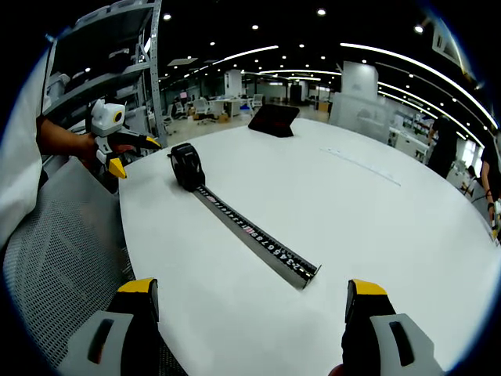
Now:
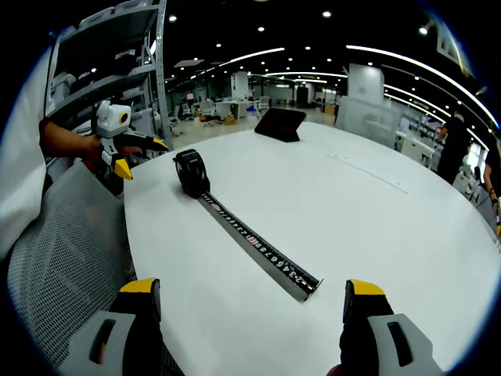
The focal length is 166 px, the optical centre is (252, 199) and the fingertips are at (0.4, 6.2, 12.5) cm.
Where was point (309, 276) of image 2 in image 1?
[307, 263]
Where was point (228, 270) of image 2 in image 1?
[226, 260]
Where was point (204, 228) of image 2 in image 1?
[200, 220]
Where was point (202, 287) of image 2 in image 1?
[199, 280]
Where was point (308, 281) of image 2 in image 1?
[306, 268]
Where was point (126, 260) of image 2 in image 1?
[123, 259]
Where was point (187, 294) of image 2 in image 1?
[185, 289]
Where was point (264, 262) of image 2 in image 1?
[262, 250]
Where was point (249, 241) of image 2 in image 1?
[245, 231]
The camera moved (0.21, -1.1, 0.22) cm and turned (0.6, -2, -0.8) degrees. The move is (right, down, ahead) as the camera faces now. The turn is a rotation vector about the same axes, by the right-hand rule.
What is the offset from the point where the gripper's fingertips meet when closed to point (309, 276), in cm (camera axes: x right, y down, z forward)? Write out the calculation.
Same point in image 1: (307, 263)
Lens distortion: too large to triangulate
Estimated depth ≈ 16.3 cm
Right of the camera ≈ 6.3 cm
Down from the camera ≈ 8.6 cm
From the fingertips = (right, down, depth) − fingertips = (6.3, 8.6, 16.3) − (0.4, 6.2, 12.5) = (5.9, 2.4, 3.8) cm
If I closed now, would that point be between the fingertips? no
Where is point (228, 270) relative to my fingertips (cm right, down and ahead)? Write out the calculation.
Same point in image 1: (226, 260)
Lens distortion: small
With the camera's turn undone = (226, 260) rotated by (-0.6, 2, 0.8) degrees = (231, 261)
Shift in y = 261 − 270 = -9 px, too small to triangulate
Estimated depth ≈ 18.8 cm
Right of the camera ≈ -2.9 cm
Down from the camera ≈ 8.7 cm
From the fingertips = (right, down, depth) − fingertips = (-2.9, 8.7, 18.8) − (0.4, 6.2, 12.5) = (-3.3, 2.5, 6.3) cm
If I closed now, would that point be between the fingertips? no
